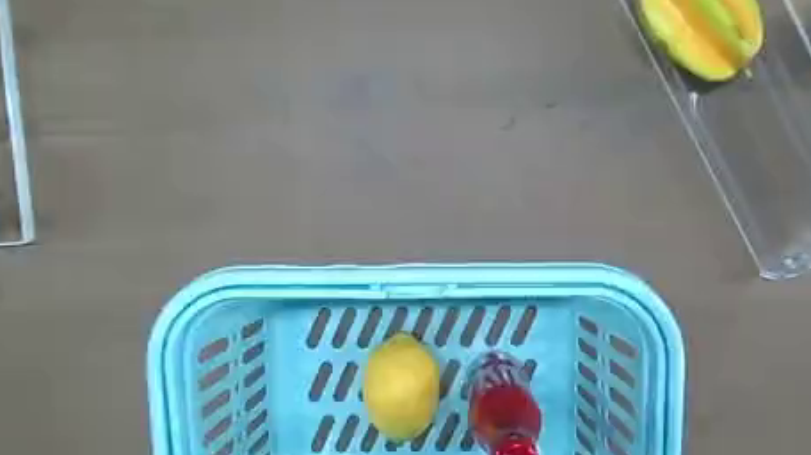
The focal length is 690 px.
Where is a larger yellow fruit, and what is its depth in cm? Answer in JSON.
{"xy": [701, 15], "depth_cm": 48.8}
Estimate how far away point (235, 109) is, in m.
0.563
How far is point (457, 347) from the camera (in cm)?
59.0
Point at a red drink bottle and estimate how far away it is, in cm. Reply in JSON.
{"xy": [505, 411], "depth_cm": 45.7}
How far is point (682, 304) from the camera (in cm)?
58.2
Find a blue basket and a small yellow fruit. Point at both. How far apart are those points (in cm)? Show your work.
Blue basket: at (409, 283), depth: about 40.5 cm
Small yellow fruit: at (402, 384), depth: about 53.8 cm
Difference across the image: about 7.6 cm
Depth difference = 53.8 - 40.5 = 13.3 cm
Straight-line distance = sqrt(difference across the image^2 + depth difference^2) = sqrt(7.6^2 + 13.3^2) = 15.3 cm
